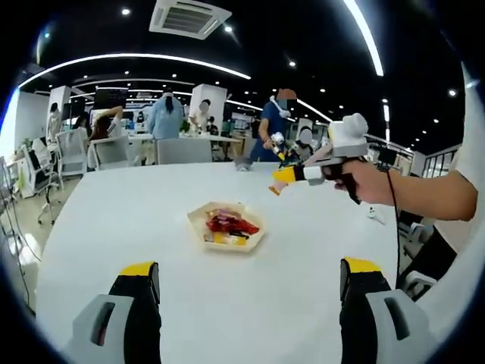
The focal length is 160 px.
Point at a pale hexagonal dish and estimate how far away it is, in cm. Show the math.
Location: (198, 218)
Endpoints: (190, 223), (264, 229)
Apparent size = √((264 − 190)² + (229 − 223)²) = 74 px
Real size ≈ 19.9 cm
Distance from the camera = focal length × real size / apparent size = 160 × 19.9 / 74 = 43.0 cm
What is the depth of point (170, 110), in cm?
191.7
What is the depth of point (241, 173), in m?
0.969
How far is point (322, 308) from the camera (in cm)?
21.7
